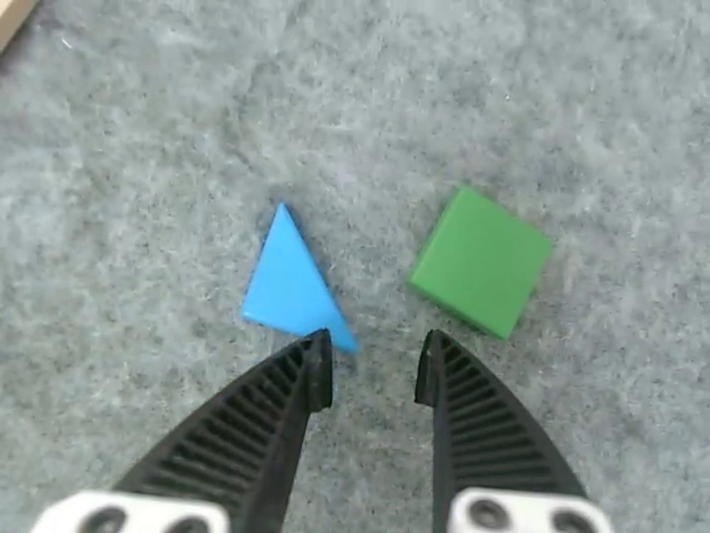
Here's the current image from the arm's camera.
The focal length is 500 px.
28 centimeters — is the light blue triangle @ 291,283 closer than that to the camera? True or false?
True.
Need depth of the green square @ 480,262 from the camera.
15.3 centimeters.
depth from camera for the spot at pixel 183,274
14.3 centimeters.
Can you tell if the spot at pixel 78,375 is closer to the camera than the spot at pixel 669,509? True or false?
True.
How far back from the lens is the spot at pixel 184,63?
14.9 centimeters.
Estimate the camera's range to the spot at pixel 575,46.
18.2 centimeters.
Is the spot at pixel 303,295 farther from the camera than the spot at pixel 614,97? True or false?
False.
